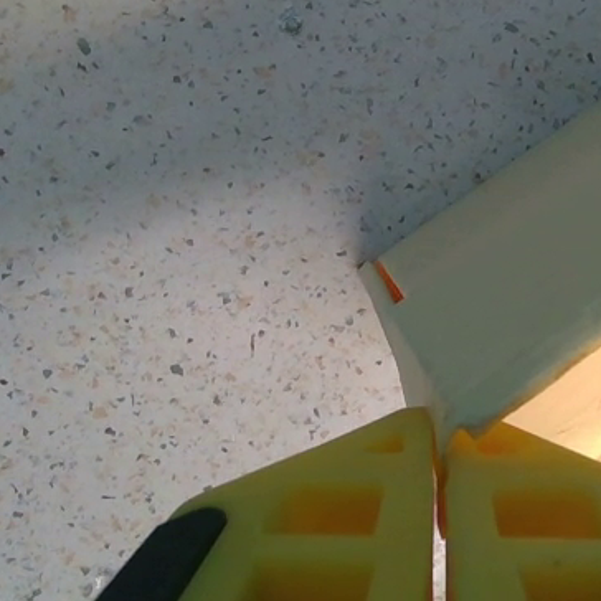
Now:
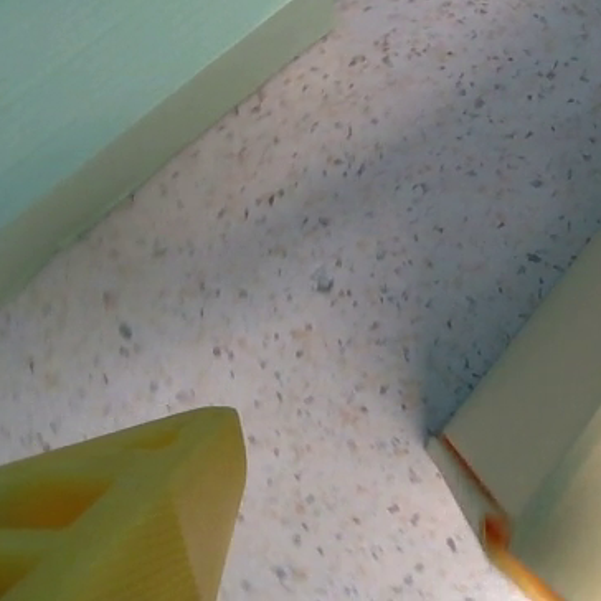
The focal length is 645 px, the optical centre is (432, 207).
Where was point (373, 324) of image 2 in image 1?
[339, 72]
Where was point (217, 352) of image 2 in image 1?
[177, 79]
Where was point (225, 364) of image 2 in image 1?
[184, 92]
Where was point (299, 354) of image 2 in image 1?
[261, 92]
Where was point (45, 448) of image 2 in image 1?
[0, 154]
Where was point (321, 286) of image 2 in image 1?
[289, 27]
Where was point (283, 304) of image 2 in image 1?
[248, 40]
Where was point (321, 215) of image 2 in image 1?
out of view
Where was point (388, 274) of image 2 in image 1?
[359, 24]
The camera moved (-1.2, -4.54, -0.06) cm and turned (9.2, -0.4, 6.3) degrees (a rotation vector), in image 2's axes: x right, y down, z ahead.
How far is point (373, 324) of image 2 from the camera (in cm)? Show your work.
In image 1: (339, 72)
Lens distortion: small
Without the rotation = (339, 72) rotated by (-9.2, 0.4, -6.3) degrees = (337, 188)
Disparity in y = 188 - 324 = -136 px
Pixels from centre = 188 - 207 = -19 px
Depth = (focal length * move down - pixels from centre * move ahead) / disparity = (645 * (-4.54) - (-19) * (-0.06)) / (-136) = (-2928.3 - 1.14) / (-136) = -2929.44 / (-136) = 21.5 cm
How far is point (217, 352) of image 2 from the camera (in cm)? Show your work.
In image 1: (177, 79)
Lens distortion: small
Without the rotation = (177, 79) rotated by (-9.2, 0.4, -6.3) degrees = (179, 212)
Disparity in y = 212 - 352 = -140 px
Pixels from centre = 212 - 207 = 5 px
Depth = (focal length * move down - pixels from centre * move ahead) / disparity = (645 * (-4.54) - 5 * (-0.06)) / (-140) = (-2928.3 - (-0.3)) / (-140) = -2928 / (-140) = 20.9 cm
